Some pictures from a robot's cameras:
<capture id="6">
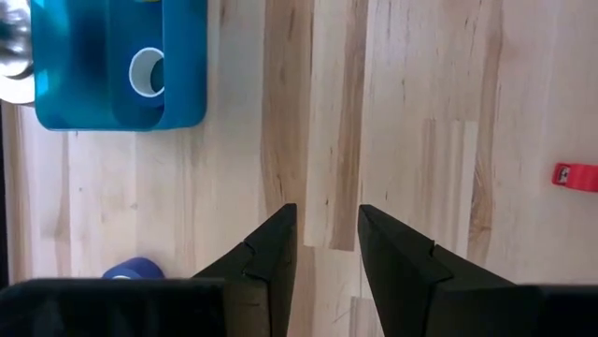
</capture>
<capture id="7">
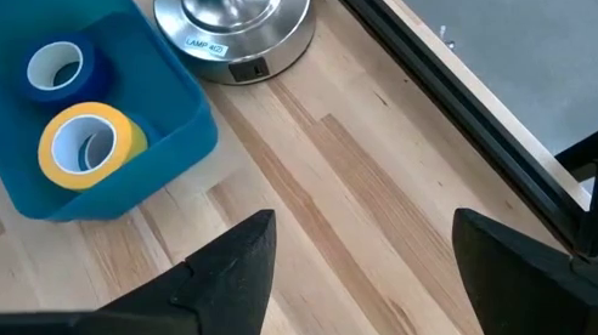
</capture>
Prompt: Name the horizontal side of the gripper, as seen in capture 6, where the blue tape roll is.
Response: left

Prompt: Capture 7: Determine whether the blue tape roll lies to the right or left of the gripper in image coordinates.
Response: left

